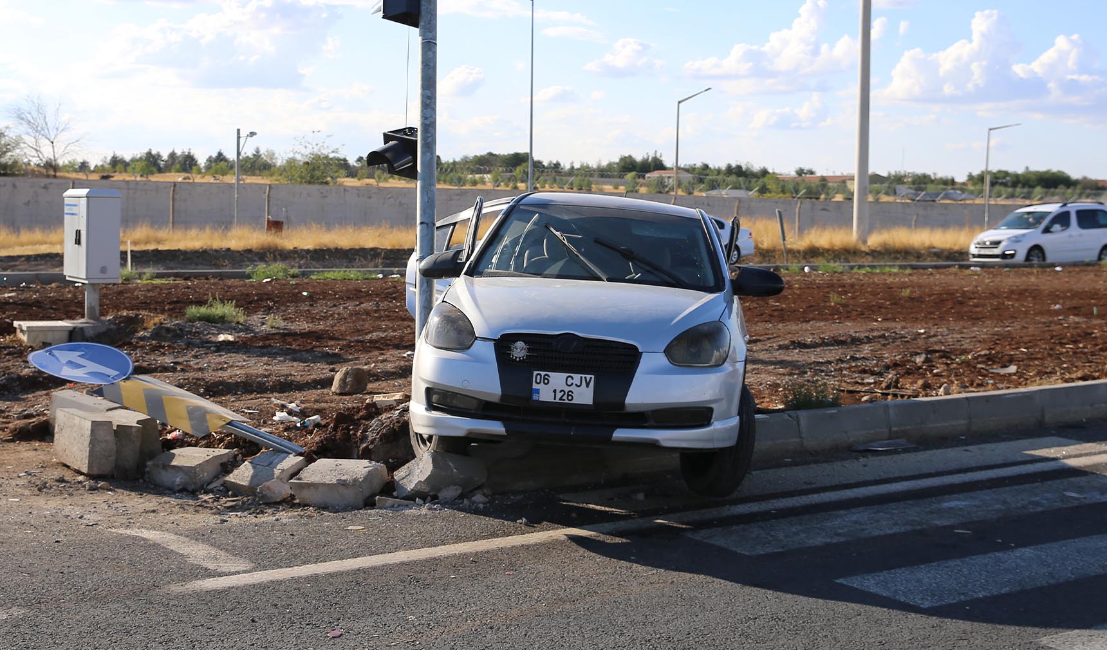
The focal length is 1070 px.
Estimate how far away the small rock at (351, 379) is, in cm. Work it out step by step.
Endpoints: (332, 382), (368, 382)
Physical span ≈ 31.2 cm
Span in pixels = 368 - 332 = 36 px
Distance from the camera = focal length × physical span / span in pixels = 1070 × 31.2 / 36 = 927.3 cm
